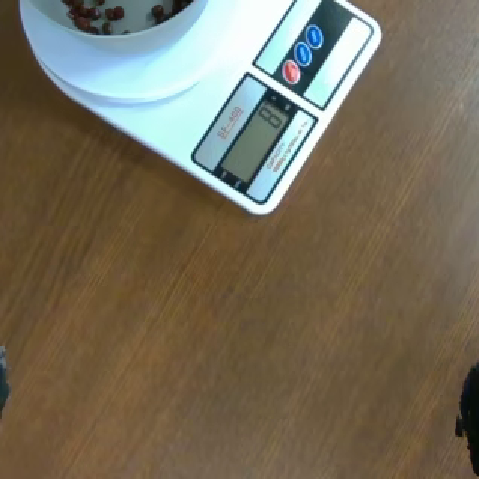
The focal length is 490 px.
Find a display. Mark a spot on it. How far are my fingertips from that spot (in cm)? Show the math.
Where the fingertips would meet: pixel (236, 381), depth: about 9.5 cm
Display: pixel (256, 140), depth: about 31.2 cm
Forward = object depth - fingertip depth = 31.2 - 9.5 = 21.7 cm
Right of the fingertips: about 1.1 cm
Down from the fingertips: about -7.7 cm
Total distance = sqrt(forward^2 + right^2 + down^2) = sqrt(21.7^2 + 1.1^2 + (-7.7)^2) = 23.1 cm
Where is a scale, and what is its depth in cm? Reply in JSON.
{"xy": [226, 100], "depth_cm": 31.2}
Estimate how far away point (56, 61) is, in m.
0.302
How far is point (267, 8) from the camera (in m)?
0.320
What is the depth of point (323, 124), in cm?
31.7
